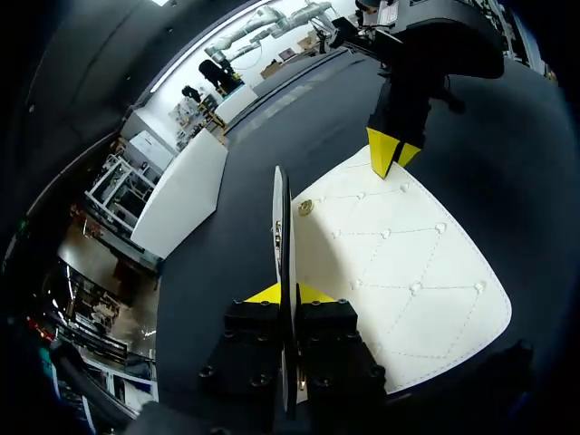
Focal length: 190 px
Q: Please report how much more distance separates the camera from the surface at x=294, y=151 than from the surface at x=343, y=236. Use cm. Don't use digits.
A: twenty-four centimetres
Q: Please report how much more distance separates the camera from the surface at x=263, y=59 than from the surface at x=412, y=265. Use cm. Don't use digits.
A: three hundred forty-one centimetres
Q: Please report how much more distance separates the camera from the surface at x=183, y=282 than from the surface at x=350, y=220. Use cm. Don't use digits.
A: twenty-two centimetres
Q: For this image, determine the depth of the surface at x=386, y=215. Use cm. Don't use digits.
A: fourteen centimetres
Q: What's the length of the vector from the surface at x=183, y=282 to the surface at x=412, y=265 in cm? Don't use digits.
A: forty-five centimetres
